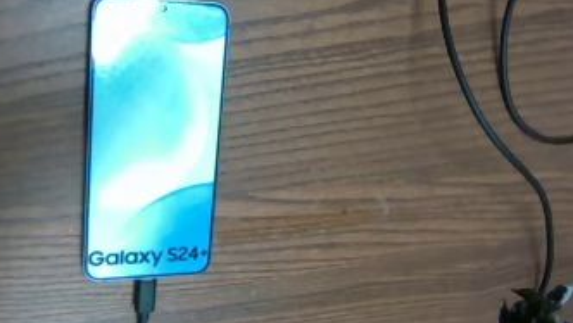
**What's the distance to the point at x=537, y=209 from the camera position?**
46.6 centimetres.

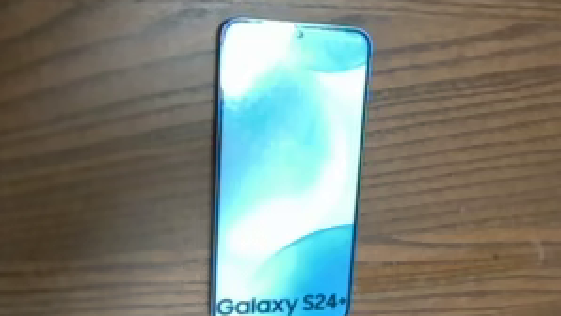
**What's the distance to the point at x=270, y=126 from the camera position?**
30.5 centimetres.

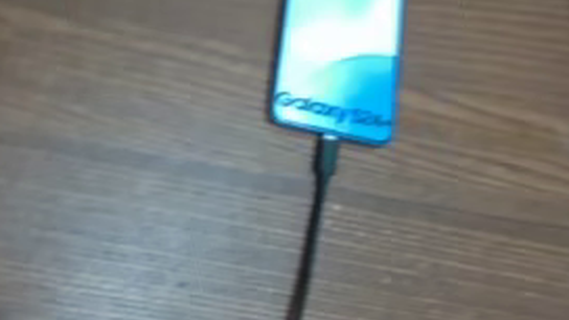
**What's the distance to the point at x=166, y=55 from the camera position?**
37.9 centimetres.

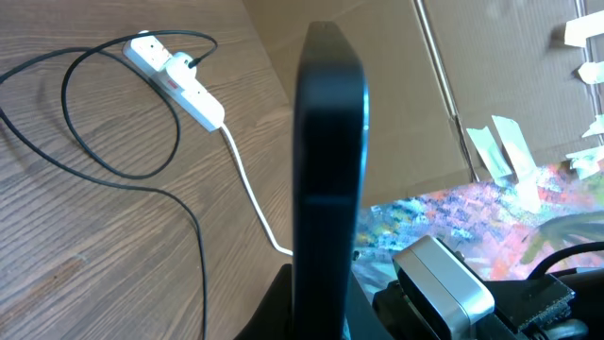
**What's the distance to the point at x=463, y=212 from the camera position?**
100.8 centimetres.

